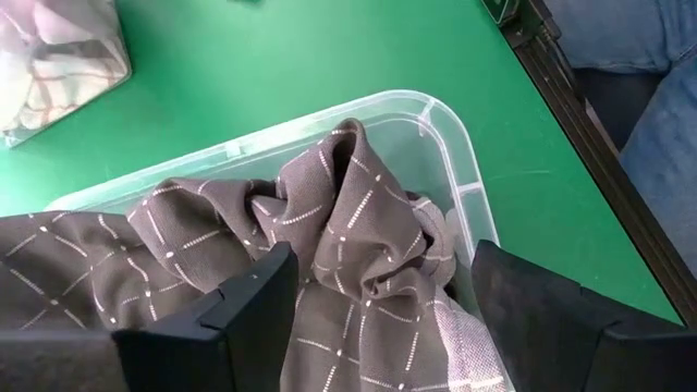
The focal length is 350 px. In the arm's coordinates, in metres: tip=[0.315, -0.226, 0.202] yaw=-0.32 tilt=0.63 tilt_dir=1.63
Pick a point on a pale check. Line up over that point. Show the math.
Pale check: pixel (359, 228)
Going straight down, the gripper lands at: (409, 270)
Gap right in the picture ≈ -0.018 m
Gap up in the picture ≈ 0.017 m
Picture right, in the arm's axes = (cos(yaw), sin(yaw)) = (cos(-0.32), sin(-0.32)) = (0.949, -0.315)
Picture up, in the arm's axes = (-sin(yaw), cos(yaw)) = (0.315, 0.949)
Move = gap right × picture right + gap up × picture up = -0.018 × (0.949, -0.315) + 0.017 × (0.315, 0.949) = (-0.012, 0.022) m
Target = tip + move = (0.315, -0.226) + (-0.012, 0.022) = (0.303, -0.204) m
Distance to move = √((-0.012)² + 0.022²) = 0.025 m
Lined up before moving (within 0.02 m)? 0.025 ≥ 0.02, so no
